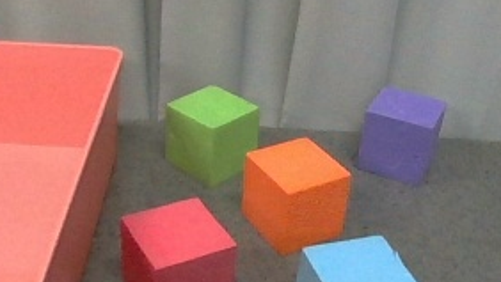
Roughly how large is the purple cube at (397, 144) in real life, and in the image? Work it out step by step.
Actual size ≈ 8.1 cm
Opposite edges: (389, 176), (411, 92)
Apparent size = √((411 − 389)² + (176 − 92)²) = 87 px
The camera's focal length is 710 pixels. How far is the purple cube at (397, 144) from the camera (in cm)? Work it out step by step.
Distance = focal length × actual size ÷ apparent size = 710 × 8.1 ÷ 87 = 66.1 cm
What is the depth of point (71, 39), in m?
0.69
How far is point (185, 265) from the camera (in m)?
0.45
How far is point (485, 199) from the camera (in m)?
0.64
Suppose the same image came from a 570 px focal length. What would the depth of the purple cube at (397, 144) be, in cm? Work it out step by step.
Distance = focal length × actual size ÷ apparent size = 570 × 8.1 ÷ 87 = 53.1 cm
